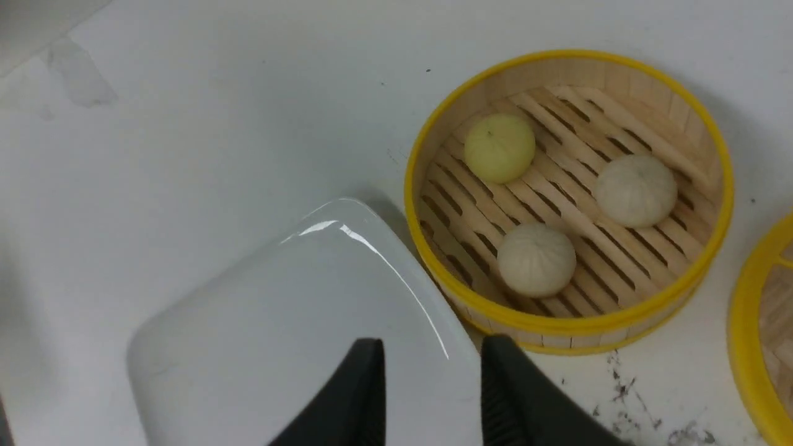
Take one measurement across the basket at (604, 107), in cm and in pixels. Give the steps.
True span ≈ 22.9 cm
Edges: (439, 286), (705, 109)
Span in the image = √((705 - 439)² + (286 - 109)²) = 320 px
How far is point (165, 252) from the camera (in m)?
0.553
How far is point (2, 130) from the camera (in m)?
0.722
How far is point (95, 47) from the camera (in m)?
0.759
